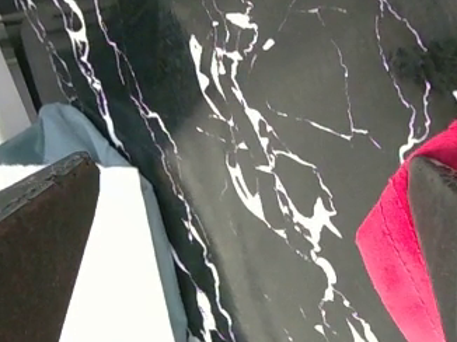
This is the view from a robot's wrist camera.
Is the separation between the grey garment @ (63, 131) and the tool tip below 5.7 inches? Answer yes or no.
No.
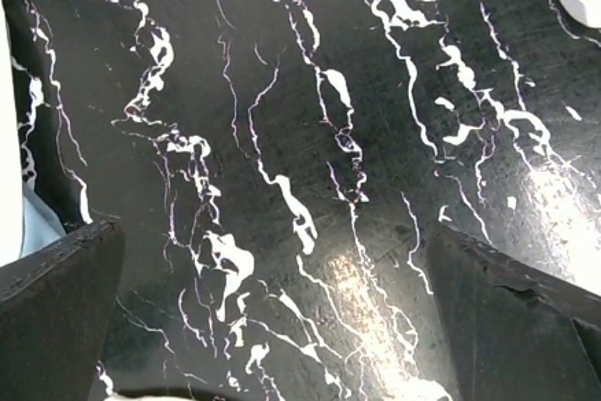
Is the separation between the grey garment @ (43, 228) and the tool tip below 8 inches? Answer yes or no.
No.
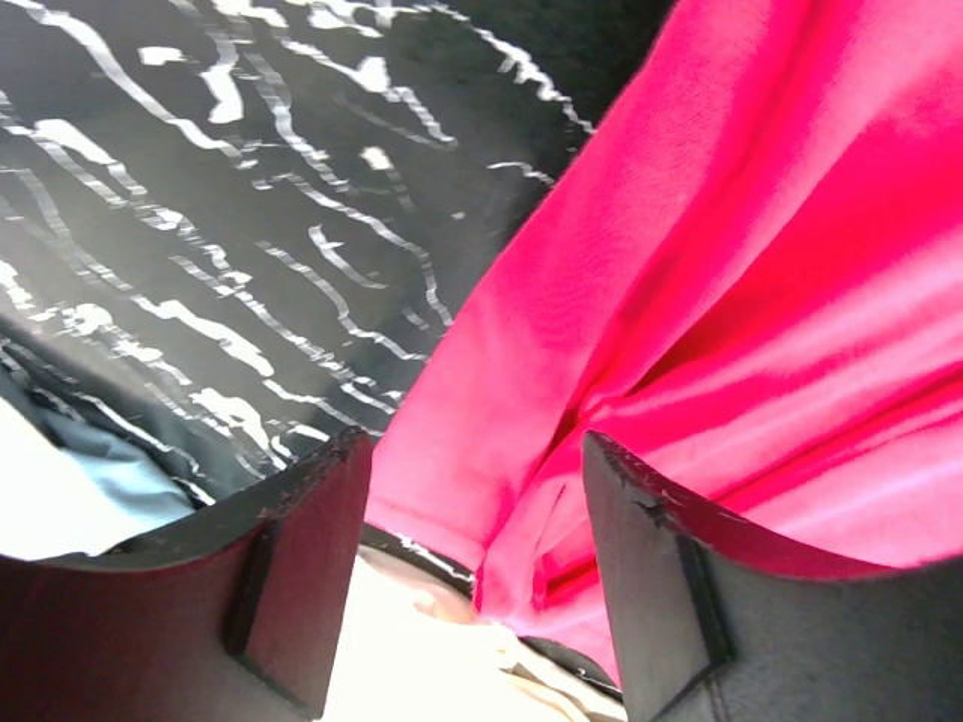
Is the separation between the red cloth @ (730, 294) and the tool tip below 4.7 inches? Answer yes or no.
Yes.
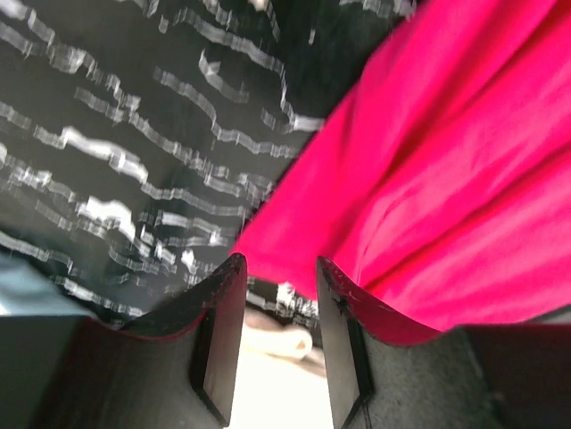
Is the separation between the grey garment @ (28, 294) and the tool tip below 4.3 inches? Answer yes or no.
No.
